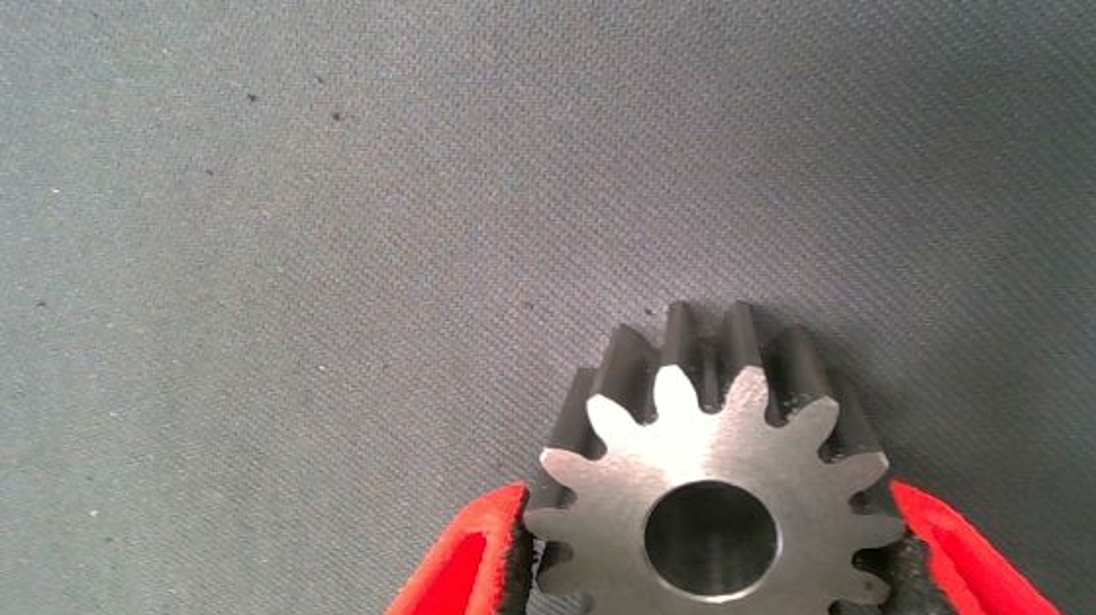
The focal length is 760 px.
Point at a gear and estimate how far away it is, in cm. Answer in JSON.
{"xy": [708, 523], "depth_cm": 9.3}
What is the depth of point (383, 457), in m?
0.11
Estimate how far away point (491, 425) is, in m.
0.11
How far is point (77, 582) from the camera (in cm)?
12.4
